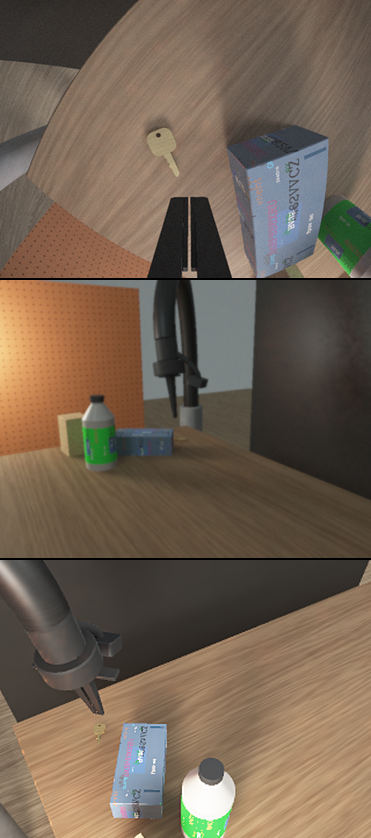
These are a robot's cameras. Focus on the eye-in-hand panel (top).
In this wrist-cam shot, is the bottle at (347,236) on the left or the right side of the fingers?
right
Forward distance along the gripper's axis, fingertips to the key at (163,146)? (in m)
~0.062 m
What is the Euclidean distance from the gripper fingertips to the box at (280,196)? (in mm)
~74 mm
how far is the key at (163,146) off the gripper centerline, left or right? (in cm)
2.0 cm to the left
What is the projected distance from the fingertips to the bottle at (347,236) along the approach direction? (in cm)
~0.9 cm
